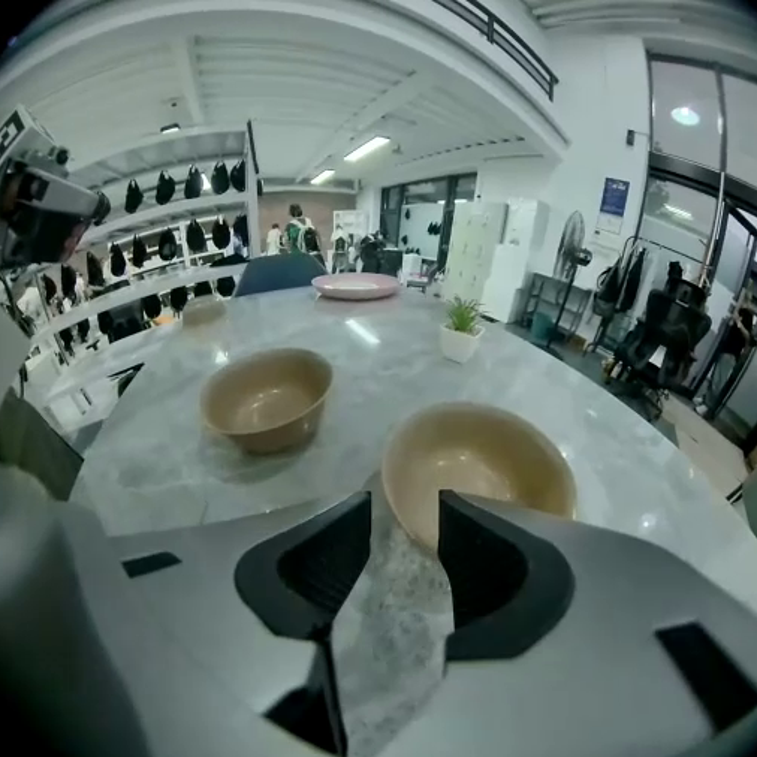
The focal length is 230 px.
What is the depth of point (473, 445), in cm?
17.6
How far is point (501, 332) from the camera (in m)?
0.43
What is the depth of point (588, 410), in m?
0.25
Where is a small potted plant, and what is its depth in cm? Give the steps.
Pixel: (463, 331)
Edges: (453, 359), (471, 301)
Apparent size = sqrt((471 - 453)^2 + (359 - 301)^2) = 61 px
Physical size: about 8.3 cm
Distance = focal length * physical size / apparent size = 230 * 8.3 / 61 = 31.3 cm
